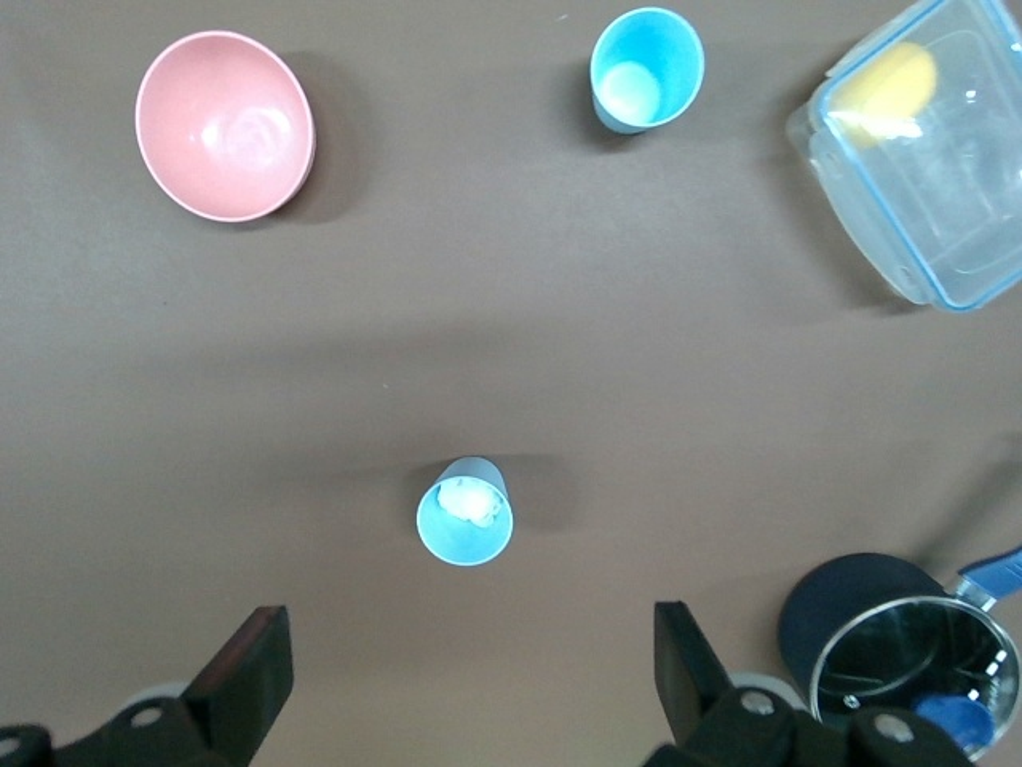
**Question:** What's the depth to the pink bowl? I need it in centimeters. Leave out the unit.
**Answer:** 49.5

**Question:** How wide is the pink bowl from the gripper's point of view? I need it in centimeters. Leave out the unit.
**Answer:** 13.3

**Question:** What's the camera depth reading for the cup near (467, 523)? I need it in centimeters. Leave out the unit.
**Answer:** 54.6

